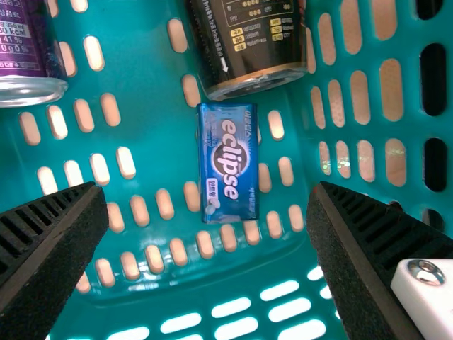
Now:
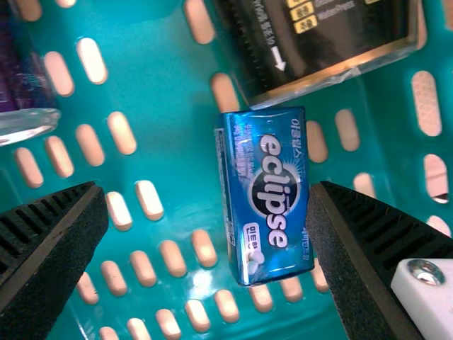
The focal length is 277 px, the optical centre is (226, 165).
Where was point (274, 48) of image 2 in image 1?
[222, 58]
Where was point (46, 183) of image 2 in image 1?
[43, 142]
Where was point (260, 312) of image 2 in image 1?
[203, 259]
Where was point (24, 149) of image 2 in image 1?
[28, 113]
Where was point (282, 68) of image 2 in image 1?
[226, 70]
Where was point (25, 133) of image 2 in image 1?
[36, 99]
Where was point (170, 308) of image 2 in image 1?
[132, 251]
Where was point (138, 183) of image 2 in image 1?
[118, 148]
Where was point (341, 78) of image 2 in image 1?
[258, 79]
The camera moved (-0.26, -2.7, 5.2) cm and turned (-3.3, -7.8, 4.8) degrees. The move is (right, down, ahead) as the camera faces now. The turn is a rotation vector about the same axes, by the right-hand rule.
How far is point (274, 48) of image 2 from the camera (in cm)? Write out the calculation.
Same point in image 1: (222, 58)
Lens distortion: small
Corrected for the turn = (222, 58) rotated by (3.3, 7.8, -4.8) degrees = (250, 38)
Shift in x = 250 − 274 = -24 px
Pixels from centre = 250 − 226 = 24 px
Depth = (focal length × move right − pixels from centre × move ahead) / shift = (277 × (-0.26) − 24 × 5.2) / (-24) = (-72.02 − 124.8) / (-24) = -196.82 / (-24) = 8.2 cm
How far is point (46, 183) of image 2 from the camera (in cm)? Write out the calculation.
Same point in image 1: (43, 142)
Lens distortion: small
Corrected for the turn = (43, 142) rotated by (3.3, 7.8, -4.8) degrees = (90, 141)
Shift in x = 90 − 46 = 44 px
Pixels from centre = 90 − 226 = -136 px
Depth = (focal length × move right − pixels from centre × move ahead) / shift = (277 × (-0.26) − (-136) × 5.2) / 44 = (-72.02 − (-707.2)) / 44 = 635.18 / 44 = 14.4 cm
